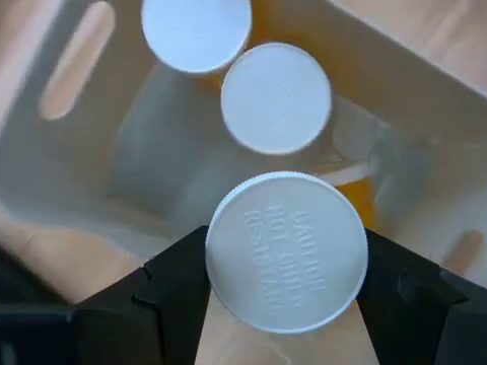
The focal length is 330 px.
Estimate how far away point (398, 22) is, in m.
0.20
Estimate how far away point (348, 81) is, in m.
0.20
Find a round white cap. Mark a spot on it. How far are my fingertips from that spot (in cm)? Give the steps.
Where the fingertips would meet: pixel (285, 242), depth ≈ 11.0 cm
Round white cap: pixel (197, 30), depth ≈ 14.0 cm
Forward = object depth − fingertip depth = 14.0 − 11.0 = 3.0 cm
Right of the fingertips ≈ -3.5 cm
Down from the fingertips ≈ -8.5 cm
Total distance = √(forward² + right² + down²) = √(3.0² + (-3.5)² + (-8.5)²) = 9.7 cm
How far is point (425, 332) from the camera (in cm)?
6.5
